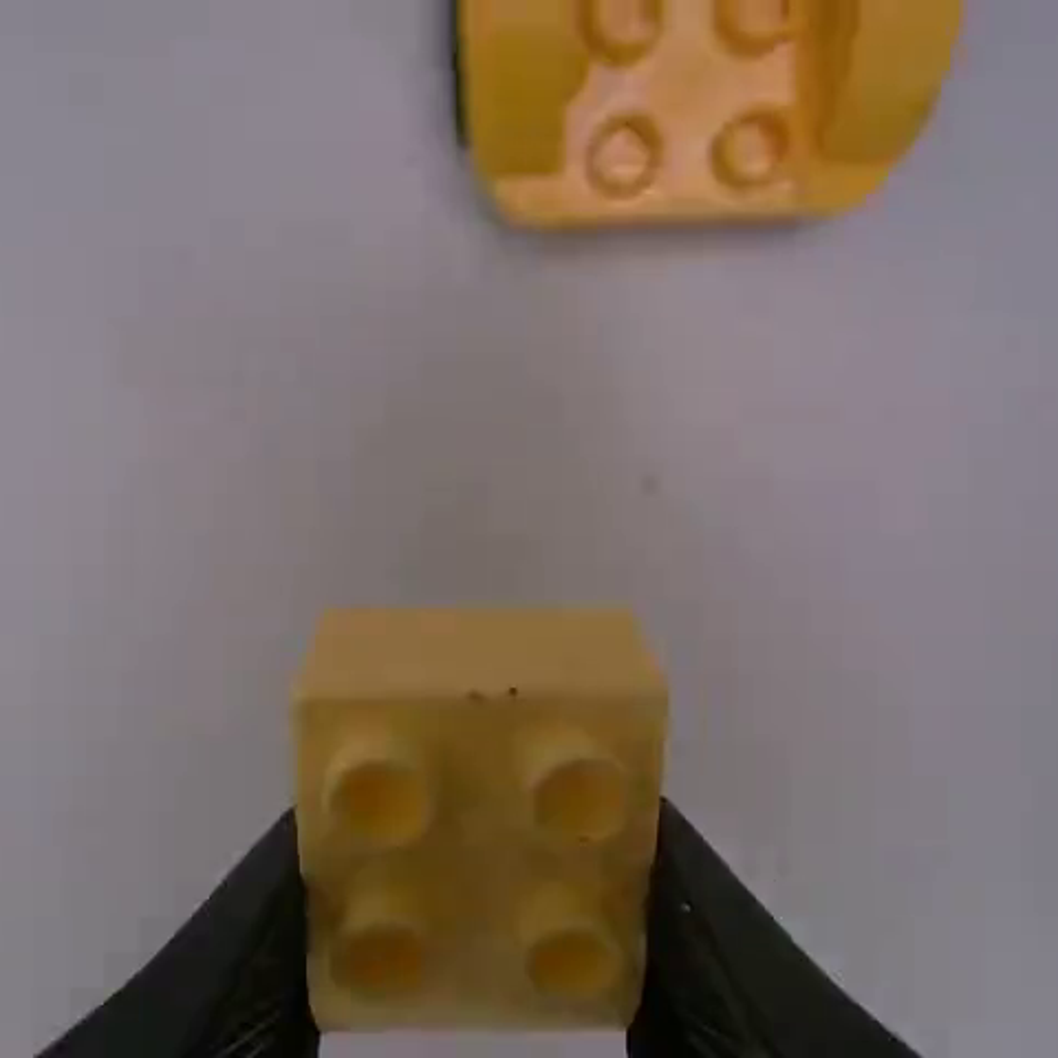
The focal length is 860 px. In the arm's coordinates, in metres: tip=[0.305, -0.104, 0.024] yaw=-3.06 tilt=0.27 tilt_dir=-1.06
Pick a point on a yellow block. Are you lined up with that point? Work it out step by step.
Yellow block: at (479, 664)
Going straight down, the gripper lands at: (479, 849)
Error right in the image ≈ 0.001 m
Error up in the image ≈ 0.025 m
Image right, in the arm's axes = (cos(yaw), sin(yaw)) = (cos(-3.06), sin(-3.06)) = (-0.997, -0.082)
Image up, in the arm's axes = (-sin(yaw), cos(yaw)) = (0.082, -0.997)
Move = error right * image right + error up * image up = 0.001 * (-0.997, -0.082) + 0.025 * (0.082, -0.997) = (0.001, -0.025) m
Target = tip + move = (0.305, -0.104) + (0.001, -0.025) = (0.306, -0.129) m
Distance to move = sqrt(0.001^2 + (-0.025)^2) = 0.025 m
Lined up (within 0.02 m)? 0.025 >= 0.02, so no
